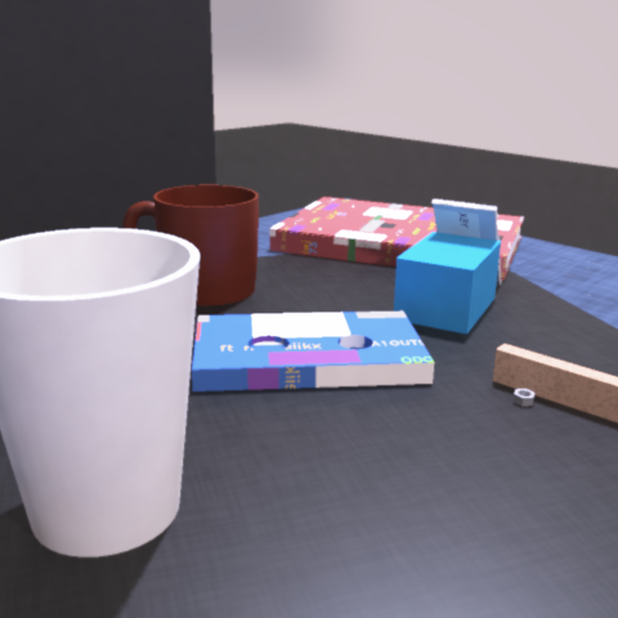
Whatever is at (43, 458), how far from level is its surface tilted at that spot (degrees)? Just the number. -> 83
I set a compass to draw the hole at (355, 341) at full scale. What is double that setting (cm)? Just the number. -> 2.0
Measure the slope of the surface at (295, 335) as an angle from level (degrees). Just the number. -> 1
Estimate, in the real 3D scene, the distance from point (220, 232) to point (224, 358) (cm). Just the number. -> 11.9
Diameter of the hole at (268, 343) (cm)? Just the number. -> 2.3
